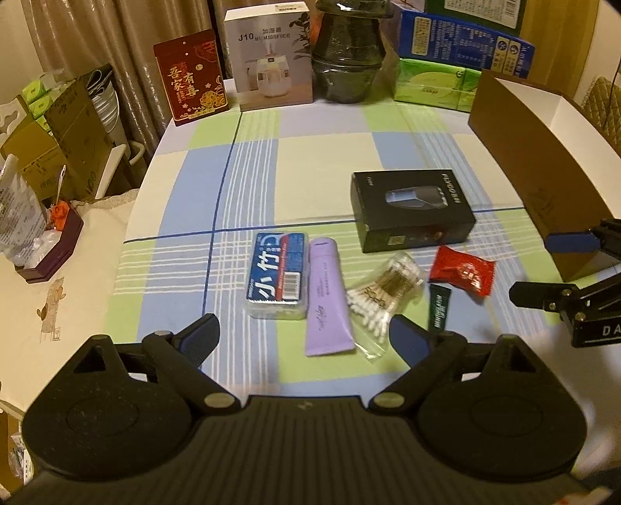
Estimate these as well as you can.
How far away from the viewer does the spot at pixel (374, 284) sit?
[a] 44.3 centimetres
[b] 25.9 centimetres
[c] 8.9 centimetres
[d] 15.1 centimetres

b

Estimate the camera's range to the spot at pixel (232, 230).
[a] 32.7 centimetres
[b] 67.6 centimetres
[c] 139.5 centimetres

a

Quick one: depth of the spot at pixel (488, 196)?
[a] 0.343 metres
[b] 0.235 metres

a

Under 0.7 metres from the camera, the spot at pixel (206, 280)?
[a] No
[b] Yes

b

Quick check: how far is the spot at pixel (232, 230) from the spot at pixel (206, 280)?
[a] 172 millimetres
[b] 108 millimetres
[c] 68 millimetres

c

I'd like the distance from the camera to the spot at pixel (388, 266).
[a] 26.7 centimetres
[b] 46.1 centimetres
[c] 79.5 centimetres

a

